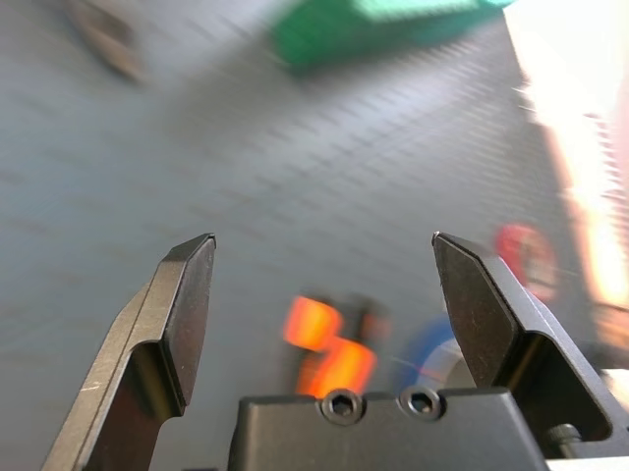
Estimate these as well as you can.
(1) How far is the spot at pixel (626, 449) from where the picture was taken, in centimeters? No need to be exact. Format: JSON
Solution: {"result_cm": 6}
